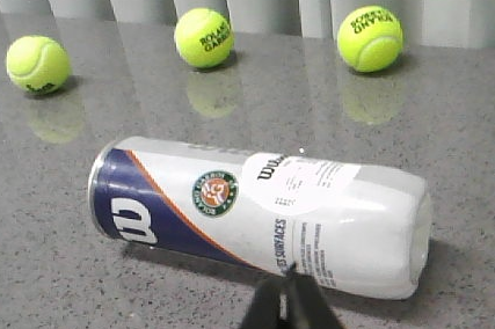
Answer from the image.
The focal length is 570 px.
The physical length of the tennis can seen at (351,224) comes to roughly 21.5 cm.
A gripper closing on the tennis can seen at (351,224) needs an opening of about 6.9 cm.
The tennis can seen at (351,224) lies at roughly 30.1 cm from the camera.
